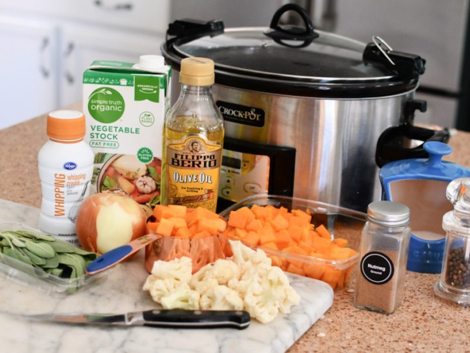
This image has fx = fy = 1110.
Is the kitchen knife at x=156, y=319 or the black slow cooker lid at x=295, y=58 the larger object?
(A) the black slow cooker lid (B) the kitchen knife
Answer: (A) the black slow cooker lid
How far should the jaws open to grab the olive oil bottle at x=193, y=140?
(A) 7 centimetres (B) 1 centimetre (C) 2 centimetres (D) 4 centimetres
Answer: (A) 7 centimetres
